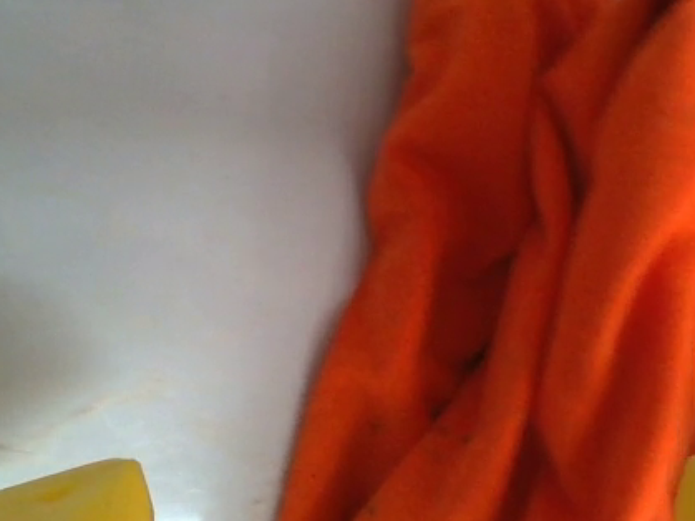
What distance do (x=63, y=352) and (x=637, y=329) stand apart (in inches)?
3.79

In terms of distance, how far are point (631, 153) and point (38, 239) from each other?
0.096 metres

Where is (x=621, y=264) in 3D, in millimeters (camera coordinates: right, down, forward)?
(45, 1, 104)

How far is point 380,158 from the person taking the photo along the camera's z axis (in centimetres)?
13.4

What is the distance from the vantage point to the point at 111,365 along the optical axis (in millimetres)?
116

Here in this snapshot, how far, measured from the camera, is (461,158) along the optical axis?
0.128m

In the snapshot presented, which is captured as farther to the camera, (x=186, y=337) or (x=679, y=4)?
(x=186, y=337)

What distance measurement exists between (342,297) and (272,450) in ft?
0.114

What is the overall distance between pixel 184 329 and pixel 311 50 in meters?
0.059

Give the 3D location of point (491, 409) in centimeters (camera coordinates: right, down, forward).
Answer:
(2.7, 2.8, 12.2)

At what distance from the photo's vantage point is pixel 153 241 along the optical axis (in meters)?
0.116

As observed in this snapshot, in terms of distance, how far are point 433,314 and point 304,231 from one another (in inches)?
1.25

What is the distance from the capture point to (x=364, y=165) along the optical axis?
0.460ft

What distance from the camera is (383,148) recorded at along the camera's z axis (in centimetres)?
13.3

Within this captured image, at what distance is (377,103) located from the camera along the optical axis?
0.458 feet

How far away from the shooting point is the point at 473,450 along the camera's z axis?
0.122m

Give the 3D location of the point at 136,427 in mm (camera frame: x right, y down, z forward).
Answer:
(-37, 30, 120)

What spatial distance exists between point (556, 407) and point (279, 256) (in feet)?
0.196

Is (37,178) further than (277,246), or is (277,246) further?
(277,246)

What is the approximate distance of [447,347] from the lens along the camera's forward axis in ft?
0.452

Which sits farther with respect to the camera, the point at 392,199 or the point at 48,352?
the point at 392,199
